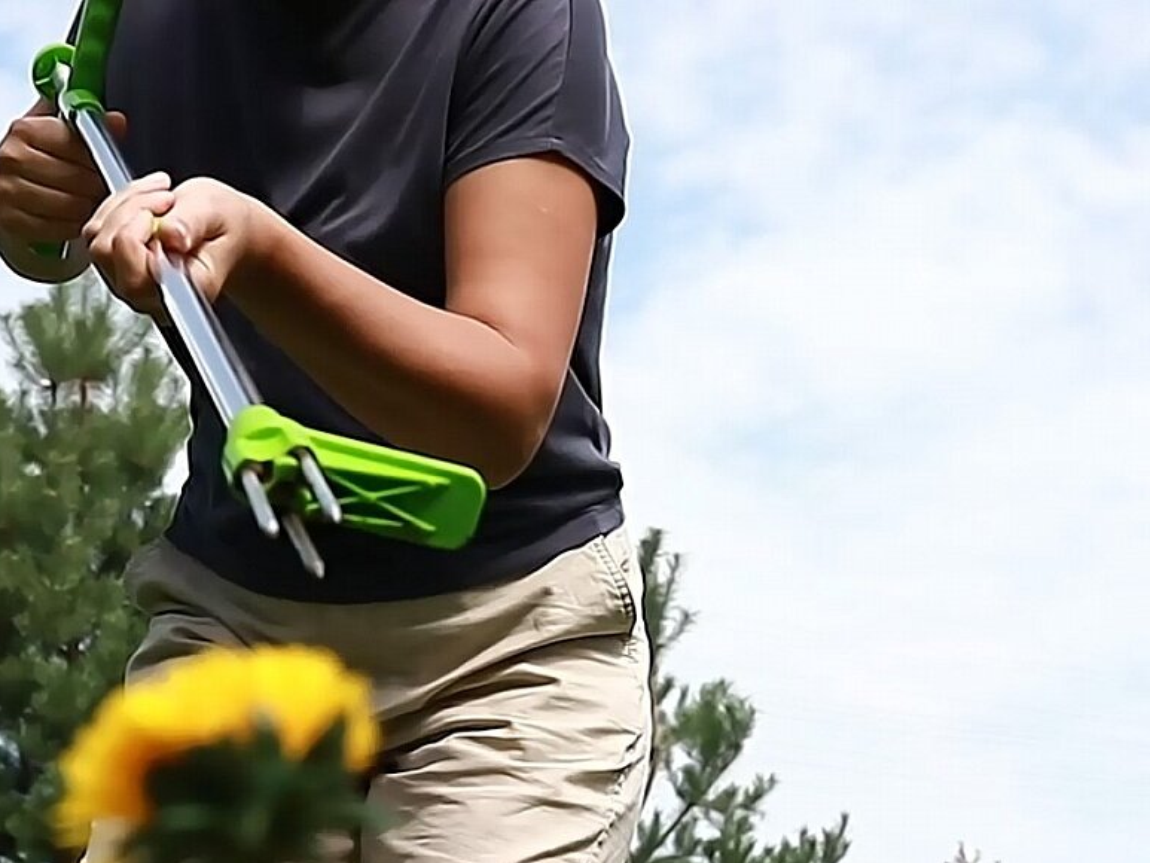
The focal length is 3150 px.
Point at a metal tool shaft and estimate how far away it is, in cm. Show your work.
Position in the image: (207, 350)
Endpoints: (60, 73), (323, 569)
Size in pixels = √((323 − 60)² + (569 − 73)²) = 561 px
Actual size ≈ 37.7 cm
Depth = focal length × actual size / size in pixels = 3150 × 37.7 / 561 = 211.7 cm
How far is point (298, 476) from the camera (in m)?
1.894
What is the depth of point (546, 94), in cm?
312.8
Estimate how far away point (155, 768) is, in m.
1.294
